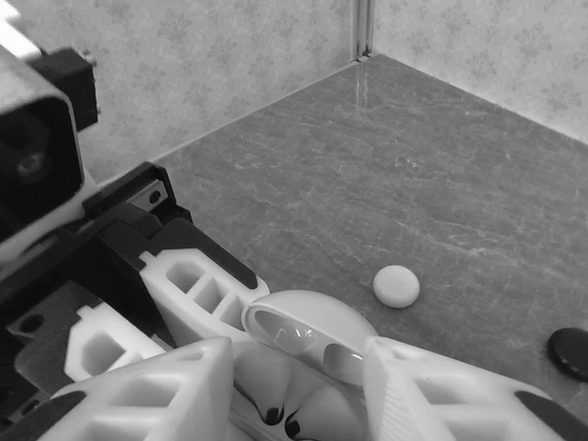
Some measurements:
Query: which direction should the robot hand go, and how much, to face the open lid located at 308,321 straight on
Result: right: 0.2 cm / up: 0.5 cm
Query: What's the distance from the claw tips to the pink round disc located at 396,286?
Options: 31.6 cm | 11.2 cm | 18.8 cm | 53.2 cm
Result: 31.6 cm
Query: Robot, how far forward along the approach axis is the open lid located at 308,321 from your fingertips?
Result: 0.6 cm
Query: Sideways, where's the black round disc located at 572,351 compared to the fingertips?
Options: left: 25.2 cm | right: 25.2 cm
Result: right: 25.2 cm
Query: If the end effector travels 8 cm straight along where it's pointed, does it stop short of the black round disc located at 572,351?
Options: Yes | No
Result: Yes
